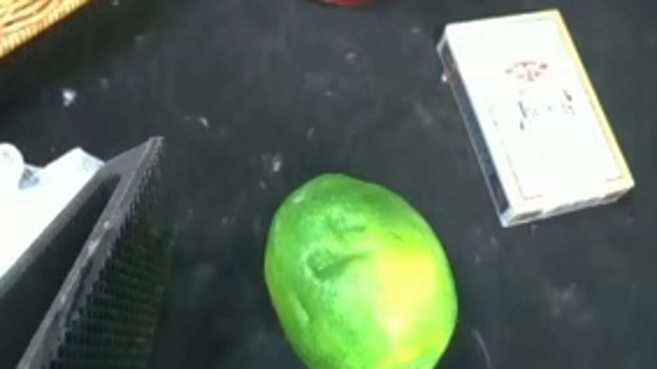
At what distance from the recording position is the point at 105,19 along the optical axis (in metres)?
0.340

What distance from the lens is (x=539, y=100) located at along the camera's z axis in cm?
34.1

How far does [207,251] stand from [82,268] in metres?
0.216

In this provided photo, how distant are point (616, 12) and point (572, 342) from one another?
18.5cm

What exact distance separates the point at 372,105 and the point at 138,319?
249mm

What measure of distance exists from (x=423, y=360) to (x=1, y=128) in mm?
193

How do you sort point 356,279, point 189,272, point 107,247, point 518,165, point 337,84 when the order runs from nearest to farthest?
1. point 107,247
2. point 356,279
3. point 189,272
4. point 518,165
5. point 337,84

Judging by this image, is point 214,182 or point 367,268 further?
point 214,182

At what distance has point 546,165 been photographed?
1.075 ft

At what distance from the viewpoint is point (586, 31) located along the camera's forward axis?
1.254 feet

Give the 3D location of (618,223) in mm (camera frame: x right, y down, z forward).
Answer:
(136, 18, 340)

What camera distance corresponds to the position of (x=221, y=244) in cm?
30.8

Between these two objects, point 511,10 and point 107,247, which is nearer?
point 107,247

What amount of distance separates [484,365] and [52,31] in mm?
233

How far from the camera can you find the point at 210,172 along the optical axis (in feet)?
1.048

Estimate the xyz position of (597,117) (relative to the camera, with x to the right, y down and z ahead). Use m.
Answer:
(0.127, -0.032, 0.343)

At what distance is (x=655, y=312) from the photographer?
0.325m

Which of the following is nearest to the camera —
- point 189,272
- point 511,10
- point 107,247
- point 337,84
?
point 107,247

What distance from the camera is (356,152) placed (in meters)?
0.334

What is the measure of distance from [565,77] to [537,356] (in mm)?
131

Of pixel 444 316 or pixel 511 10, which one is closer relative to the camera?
pixel 444 316

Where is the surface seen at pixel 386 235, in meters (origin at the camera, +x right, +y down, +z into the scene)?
(0.021, 0.018, 0.258)

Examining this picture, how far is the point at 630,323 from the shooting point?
1.053 feet
